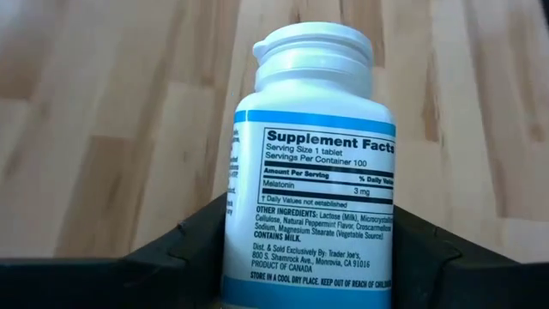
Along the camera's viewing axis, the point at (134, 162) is 18.6 centimeters out.
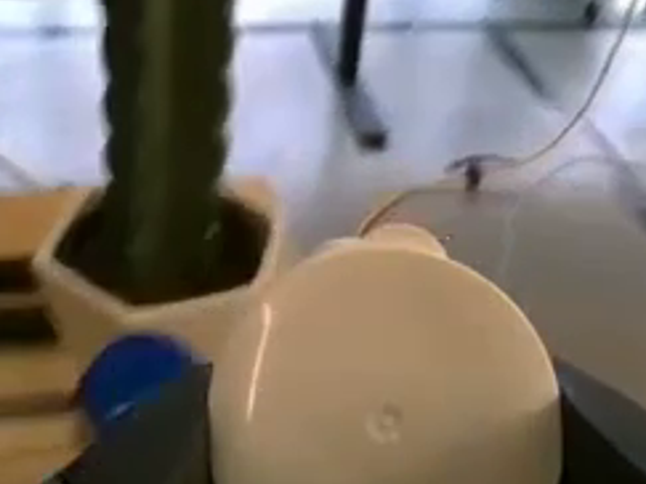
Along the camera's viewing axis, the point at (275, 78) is 276.1 centimeters out.
